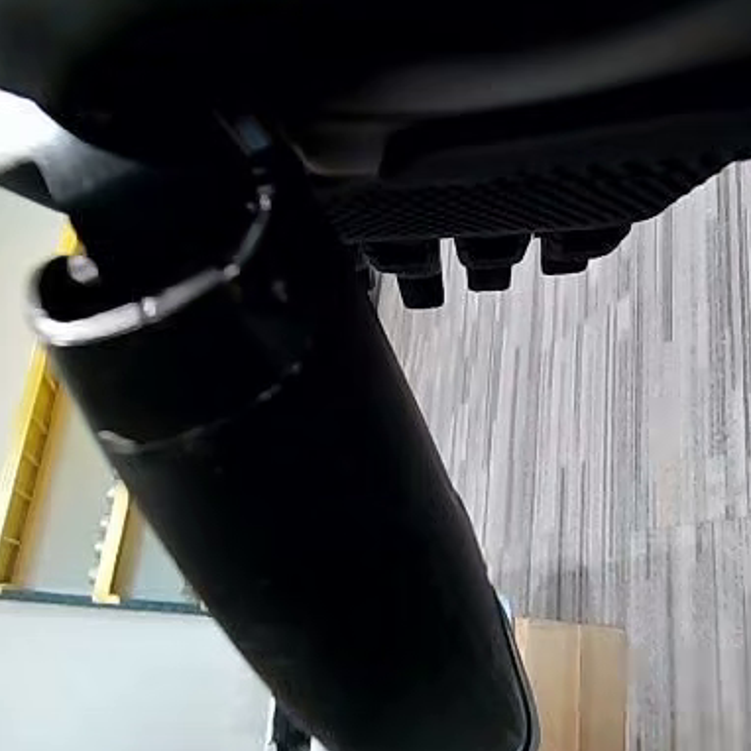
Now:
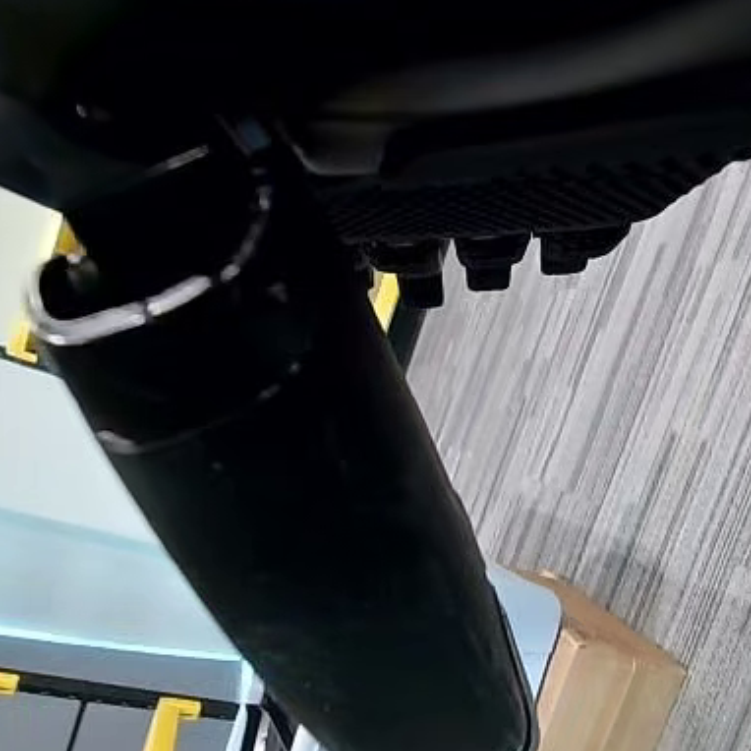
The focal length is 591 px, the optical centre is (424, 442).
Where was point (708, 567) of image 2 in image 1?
[613, 545]
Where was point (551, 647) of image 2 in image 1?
hidden
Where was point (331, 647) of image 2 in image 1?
on the gripper
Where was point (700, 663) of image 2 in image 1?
[631, 619]
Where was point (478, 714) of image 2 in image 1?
on the gripper
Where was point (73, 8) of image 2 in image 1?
on the gripper
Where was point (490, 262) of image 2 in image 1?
on the gripper
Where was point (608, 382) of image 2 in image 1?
[510, 451]
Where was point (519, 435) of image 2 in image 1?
hidden
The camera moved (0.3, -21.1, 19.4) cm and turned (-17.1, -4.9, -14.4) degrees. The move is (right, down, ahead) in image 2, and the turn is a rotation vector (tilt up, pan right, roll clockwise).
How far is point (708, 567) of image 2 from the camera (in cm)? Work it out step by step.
Same point in image 1: (613, 545)
Lens distortion: small
Without the rotation = (613, 545) rotated by (17.1, 4.9, 14.4) degrees = (656, 420)
Parallax in y = 420 - 567 = -147 px
Pixels from centre = 420 - 442 = -22 px
Depth = (focal length * move down - pixels from centre * move ahead) / parallax = (591 * (-21.1) - (-22) * 19.4) / (-147) = (-12470.1 - (-426.8)) / (-147) = -12043.3 / (-147) = 81.9 cm
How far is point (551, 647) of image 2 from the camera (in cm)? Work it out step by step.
Same point in image 1: hidden, so can't triangulate
Depth by eye: about 75.5 cm
